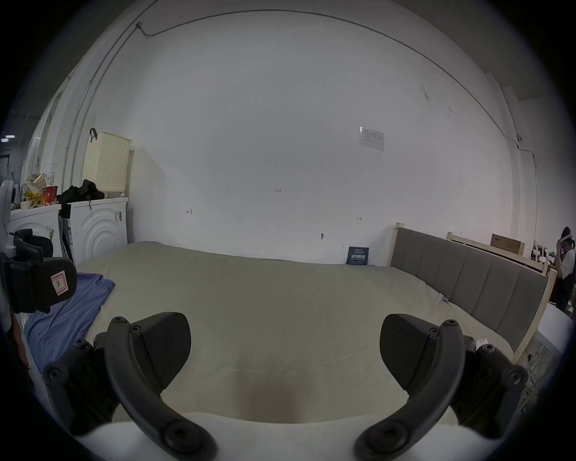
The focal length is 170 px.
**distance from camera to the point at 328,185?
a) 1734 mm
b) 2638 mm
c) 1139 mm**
c)

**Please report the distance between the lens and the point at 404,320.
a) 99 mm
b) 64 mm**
b)

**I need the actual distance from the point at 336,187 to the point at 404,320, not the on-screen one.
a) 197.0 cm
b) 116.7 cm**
b)

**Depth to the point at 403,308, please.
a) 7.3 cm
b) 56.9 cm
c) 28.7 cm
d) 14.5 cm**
b)

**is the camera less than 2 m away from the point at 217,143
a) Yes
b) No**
a)

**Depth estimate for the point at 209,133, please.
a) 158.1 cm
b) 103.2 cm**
b)

